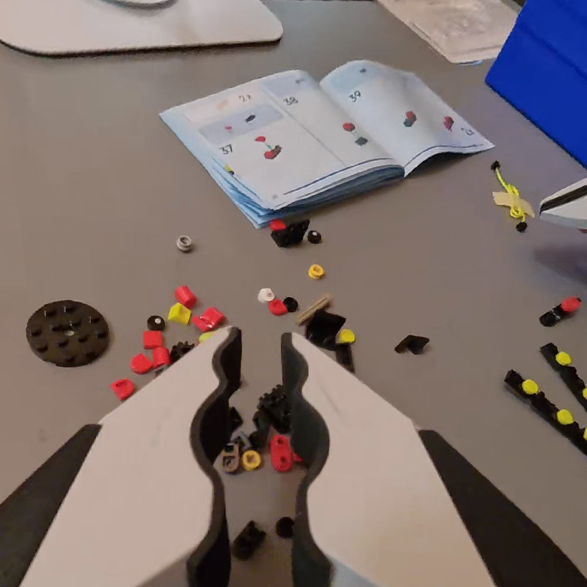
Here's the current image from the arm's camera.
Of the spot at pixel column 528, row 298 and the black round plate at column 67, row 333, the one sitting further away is the spot at pixel column 528, row 298.
